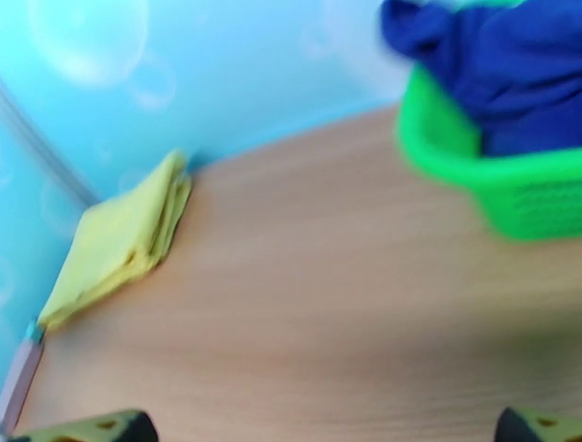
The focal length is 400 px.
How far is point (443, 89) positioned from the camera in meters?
0.246

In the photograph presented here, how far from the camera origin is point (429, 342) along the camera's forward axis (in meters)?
0.222

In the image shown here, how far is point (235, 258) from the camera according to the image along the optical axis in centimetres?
39.2

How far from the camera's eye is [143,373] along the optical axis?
13.82 inches

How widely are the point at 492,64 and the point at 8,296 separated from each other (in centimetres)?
88.6

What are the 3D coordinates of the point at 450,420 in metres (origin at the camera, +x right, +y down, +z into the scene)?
(0.085, 0.108, 0.180)

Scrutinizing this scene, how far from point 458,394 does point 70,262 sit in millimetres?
670

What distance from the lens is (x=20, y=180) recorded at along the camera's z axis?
70.7 centimetres

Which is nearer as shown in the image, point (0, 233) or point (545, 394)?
point (545, 394)

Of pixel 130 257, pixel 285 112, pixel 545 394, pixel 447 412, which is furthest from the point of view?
pixel 285 112

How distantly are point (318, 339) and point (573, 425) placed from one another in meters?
0.214

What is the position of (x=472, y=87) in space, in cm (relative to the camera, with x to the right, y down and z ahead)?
(12.2, -9.4, 24.0)

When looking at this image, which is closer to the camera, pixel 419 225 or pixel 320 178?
pixel 419 225

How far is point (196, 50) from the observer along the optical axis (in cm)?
50.1

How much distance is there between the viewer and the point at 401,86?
1.490 feet

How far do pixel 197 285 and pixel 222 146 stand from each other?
11.38 inches

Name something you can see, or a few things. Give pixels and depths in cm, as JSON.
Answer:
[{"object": "trousers", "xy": [121, 238], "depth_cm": 52.2}]

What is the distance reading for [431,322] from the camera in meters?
0.230
